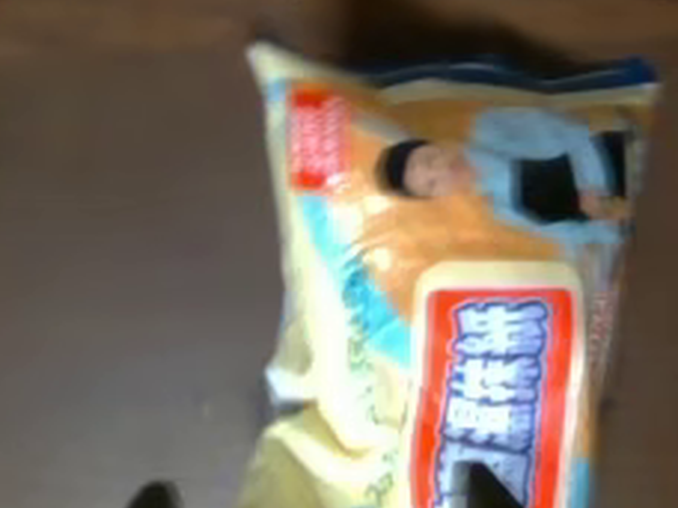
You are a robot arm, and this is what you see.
[request] How much is the distance from the surface at (239, 357) to the surface at (242, 78), in centimeters?
[reply] 9.7
[request] Work out how far the surface at (141, 334) is from the surface at (459, 161). Measure in centimeters.
[reply] 13.8
[request] Which has the larger depth value, the surface at (459, 161) or the surface at (203, 239)?
[reply] surface at (203, 239)
[request] Range to the surface at (242, 78), in centimeters?
[reply] 33.0
[request] I'm trying to figure out if the surface at (78, 132) or the surface at (337, 334) is closer to the camera. Which?
[reply] surface at (337, 334)
[request] Does the surface at (141, 334) sit beyond the 10 cm mark from the camera? Return a boolean.
[reply] True
[request] Not the pixel distance, the real one: how far is the surface at (337, 334) from the surface at (203, 239), in centimeters?
[reply] 7.8
[request] Find out if the surface at (239, 357) is farther than 45 cm from the camera
Return a boolean.
[reply] False
